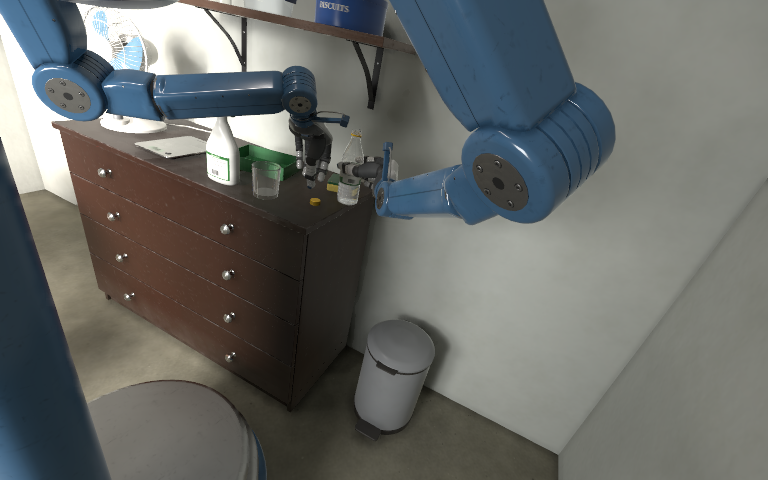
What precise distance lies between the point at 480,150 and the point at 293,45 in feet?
3.750

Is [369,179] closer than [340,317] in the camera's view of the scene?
Yes

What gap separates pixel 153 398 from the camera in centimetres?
96.7

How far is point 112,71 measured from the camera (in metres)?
0.718

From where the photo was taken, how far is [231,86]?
730 millimetres

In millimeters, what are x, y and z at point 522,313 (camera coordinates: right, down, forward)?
(492, 261, 1226)

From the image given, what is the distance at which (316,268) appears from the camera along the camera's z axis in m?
1.073

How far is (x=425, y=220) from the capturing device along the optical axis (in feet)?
4.109

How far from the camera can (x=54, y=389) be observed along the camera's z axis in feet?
1.444

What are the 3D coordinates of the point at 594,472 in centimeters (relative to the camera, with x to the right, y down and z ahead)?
(65.3, 72.1, 107.2)

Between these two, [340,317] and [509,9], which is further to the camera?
[340,317]

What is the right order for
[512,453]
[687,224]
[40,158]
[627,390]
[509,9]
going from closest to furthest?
1. [509,9]
2. [687,224]
3. [627,390]
4. [512,453]
5. [40,158]

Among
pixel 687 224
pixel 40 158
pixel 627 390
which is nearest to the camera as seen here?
pixel 687 224

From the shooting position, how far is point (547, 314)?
1189mm

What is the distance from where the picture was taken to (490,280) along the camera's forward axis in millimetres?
1231

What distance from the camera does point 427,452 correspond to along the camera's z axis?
129.0 centimetres

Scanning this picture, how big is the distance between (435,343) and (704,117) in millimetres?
1099

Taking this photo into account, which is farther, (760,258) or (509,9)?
(760,258)

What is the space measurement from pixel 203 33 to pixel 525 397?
190.7 cm

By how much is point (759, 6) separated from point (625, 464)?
1.135m

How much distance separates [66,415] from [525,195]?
64.5cm

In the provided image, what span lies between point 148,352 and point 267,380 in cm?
57.1

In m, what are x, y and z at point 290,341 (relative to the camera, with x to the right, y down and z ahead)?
(-0.305, 0.331, 1.127)
